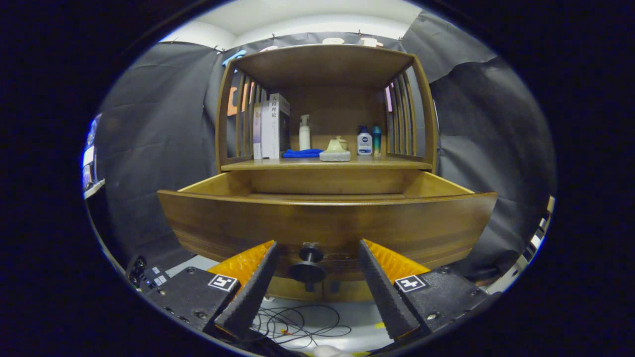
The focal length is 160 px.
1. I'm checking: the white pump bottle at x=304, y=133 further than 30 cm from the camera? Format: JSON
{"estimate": true}
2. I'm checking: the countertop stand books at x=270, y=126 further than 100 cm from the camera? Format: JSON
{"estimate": false}
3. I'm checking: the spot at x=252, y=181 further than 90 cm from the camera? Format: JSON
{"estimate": false}
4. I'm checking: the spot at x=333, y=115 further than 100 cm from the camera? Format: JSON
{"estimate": false}
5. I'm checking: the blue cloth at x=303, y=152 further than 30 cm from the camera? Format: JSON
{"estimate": true}
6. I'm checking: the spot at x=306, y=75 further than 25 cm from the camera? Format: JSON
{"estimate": true}
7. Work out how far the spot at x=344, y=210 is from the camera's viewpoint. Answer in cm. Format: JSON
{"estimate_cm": 13.7}
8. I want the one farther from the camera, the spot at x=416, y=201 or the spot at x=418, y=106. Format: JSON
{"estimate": "spot at x=418, y=106"}
